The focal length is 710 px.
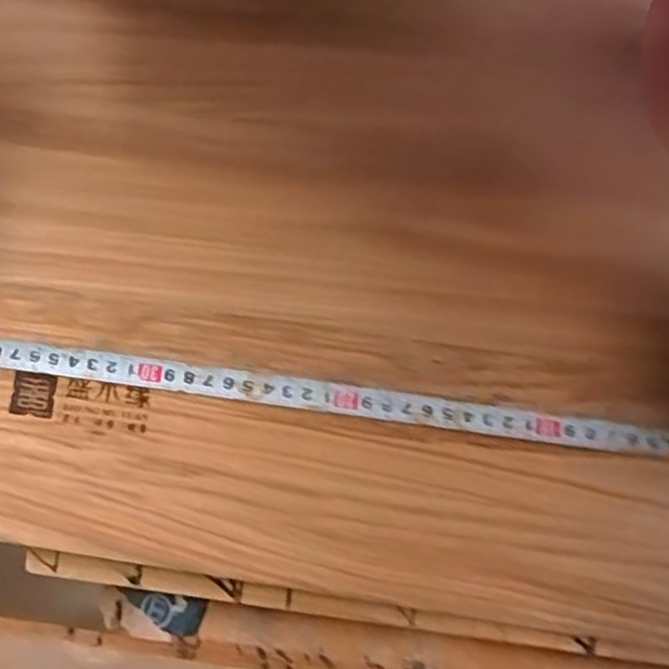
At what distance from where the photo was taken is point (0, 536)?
316 millimetres

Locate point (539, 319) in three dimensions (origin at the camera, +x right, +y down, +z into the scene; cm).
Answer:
(9.5, -0.8, 39.9)

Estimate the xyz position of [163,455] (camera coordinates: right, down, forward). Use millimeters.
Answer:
(-87, 60, 346)

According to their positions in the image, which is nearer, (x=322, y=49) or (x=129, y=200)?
(x=129, y=200)

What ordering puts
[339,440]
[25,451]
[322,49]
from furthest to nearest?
1. [322,49]
2. [339,440]
3. [25,451]

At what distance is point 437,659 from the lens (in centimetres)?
39.3

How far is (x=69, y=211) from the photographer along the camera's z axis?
36.1cm

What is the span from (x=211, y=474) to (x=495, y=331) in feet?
0.529

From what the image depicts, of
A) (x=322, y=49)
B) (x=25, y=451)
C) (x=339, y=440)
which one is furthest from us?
(x=322, y=49)

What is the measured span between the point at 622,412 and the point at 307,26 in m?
0.264

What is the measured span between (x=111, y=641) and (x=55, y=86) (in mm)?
299

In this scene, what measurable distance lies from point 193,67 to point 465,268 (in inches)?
7.39

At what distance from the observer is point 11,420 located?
329 millimetres

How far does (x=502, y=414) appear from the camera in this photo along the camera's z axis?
39.2cm

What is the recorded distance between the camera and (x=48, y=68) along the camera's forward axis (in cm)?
37.8

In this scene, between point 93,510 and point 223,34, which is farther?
point 223,34

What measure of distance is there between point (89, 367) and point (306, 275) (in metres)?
0.125

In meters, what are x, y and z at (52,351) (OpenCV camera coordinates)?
(-0.145, 0.009, 0.338)

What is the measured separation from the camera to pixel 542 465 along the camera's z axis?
39.1 cm

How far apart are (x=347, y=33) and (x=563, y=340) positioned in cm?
20.2

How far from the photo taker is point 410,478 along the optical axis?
0.376m

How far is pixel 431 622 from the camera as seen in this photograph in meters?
0.379

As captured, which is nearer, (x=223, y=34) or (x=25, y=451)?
(x=25, y=451)
